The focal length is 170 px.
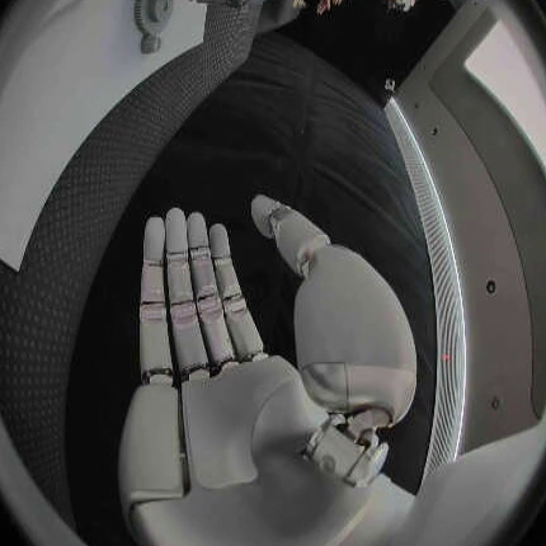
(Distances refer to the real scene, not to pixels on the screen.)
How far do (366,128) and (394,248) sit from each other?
3.355ft

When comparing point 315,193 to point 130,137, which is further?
point 315,193

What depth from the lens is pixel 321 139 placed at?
3.069 ft

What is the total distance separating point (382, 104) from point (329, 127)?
6.422ft

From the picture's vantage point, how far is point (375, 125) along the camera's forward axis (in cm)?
138.2

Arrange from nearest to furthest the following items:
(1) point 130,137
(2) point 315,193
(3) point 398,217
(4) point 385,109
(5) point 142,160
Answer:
1. (1) point 130,137
2. (5) point 142,160
3. (2) point 315,193
4. (3) point 398,217
5. (4) point 385,109

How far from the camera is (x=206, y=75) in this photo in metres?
0.26

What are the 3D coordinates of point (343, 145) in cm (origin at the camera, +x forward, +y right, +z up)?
(100.9, 50.7, 71.8)

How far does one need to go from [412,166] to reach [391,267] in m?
1.34

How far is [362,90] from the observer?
158.3 centimetres

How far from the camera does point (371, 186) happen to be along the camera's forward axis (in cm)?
101.4

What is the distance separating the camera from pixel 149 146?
0.19 metres

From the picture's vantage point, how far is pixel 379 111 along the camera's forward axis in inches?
63.31

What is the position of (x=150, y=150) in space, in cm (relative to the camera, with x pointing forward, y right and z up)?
(20.2, -19.9, 15.6)

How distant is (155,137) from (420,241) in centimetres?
176.8

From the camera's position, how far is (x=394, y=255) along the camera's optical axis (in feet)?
3.08

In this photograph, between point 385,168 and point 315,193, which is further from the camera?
point 385,168

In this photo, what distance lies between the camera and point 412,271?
0.99m

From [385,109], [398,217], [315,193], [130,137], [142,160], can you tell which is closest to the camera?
[130,137]

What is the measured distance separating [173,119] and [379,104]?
2.89m

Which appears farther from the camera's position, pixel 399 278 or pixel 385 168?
pixel 385 168

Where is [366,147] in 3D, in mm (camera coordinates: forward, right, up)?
(1135, 785, 820)

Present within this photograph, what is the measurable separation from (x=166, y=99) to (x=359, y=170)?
3.883 ft
